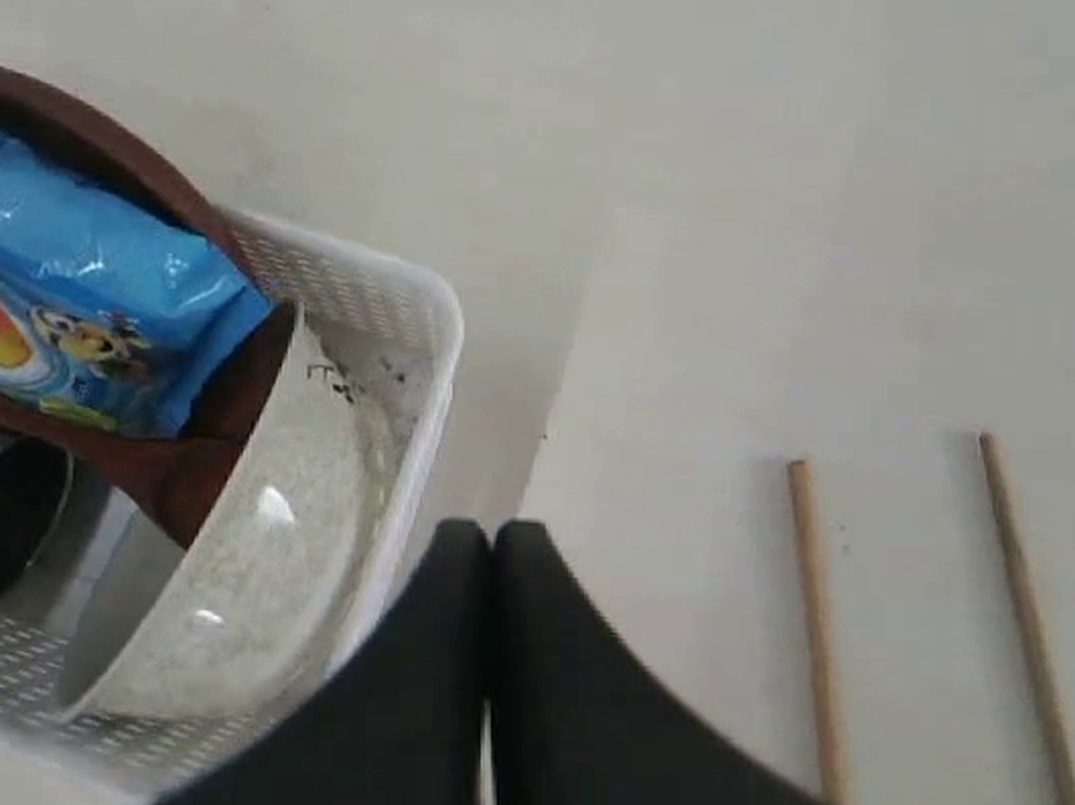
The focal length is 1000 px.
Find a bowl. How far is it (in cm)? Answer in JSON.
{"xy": [209, 631], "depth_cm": 23.2}
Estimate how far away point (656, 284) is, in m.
0.349
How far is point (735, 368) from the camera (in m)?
0.340
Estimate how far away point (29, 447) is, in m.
0.309
